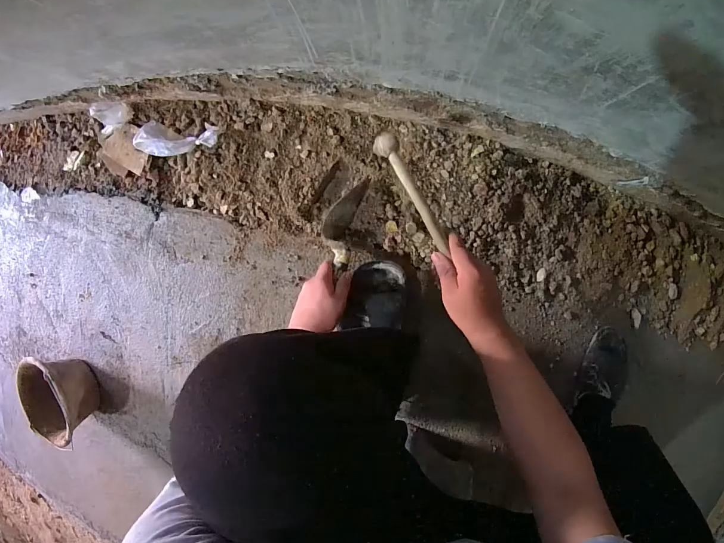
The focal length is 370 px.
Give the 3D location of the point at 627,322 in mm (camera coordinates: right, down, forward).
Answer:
(600, 99, 662)

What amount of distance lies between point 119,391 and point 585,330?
1.120 metres

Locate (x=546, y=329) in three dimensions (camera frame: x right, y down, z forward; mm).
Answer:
(377, 110, 675)

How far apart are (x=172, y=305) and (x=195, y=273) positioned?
0.318ft

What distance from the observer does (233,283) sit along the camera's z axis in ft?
2.350

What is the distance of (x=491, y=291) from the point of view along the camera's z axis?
1.547 feet

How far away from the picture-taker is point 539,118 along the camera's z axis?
0.487 metres

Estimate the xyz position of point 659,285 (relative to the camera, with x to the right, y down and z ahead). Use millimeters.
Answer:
(690, 16, 643)

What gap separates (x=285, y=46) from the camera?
43.3 cm

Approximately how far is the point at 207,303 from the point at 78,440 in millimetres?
697

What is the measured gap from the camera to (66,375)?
0.631 meters

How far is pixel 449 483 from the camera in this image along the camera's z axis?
2.057ft

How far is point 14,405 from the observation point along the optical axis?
809mm

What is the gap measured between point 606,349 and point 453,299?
0.456 meters

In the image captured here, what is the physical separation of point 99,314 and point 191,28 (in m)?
0.731

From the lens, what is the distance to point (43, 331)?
781 millimetres

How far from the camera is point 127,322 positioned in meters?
0.750

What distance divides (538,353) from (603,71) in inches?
21.54
